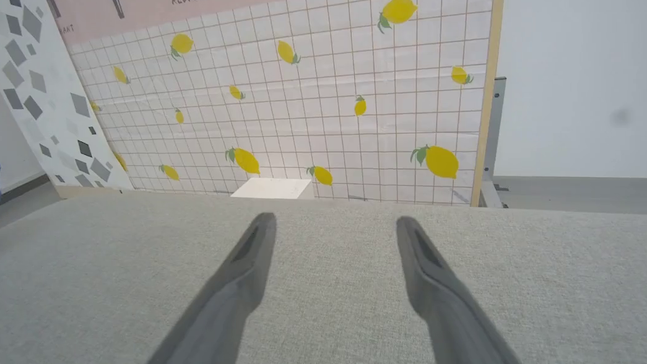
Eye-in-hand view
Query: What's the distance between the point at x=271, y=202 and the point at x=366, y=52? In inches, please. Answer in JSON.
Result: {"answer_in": 19.6}
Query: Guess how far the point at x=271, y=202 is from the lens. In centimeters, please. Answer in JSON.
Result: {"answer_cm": 38.2}
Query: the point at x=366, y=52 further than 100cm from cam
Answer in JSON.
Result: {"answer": false}
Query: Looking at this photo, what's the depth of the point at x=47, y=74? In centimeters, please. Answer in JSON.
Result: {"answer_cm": 106.8}
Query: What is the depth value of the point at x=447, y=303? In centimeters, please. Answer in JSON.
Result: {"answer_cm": 7.1}
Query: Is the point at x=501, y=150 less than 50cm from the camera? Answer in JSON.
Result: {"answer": false}
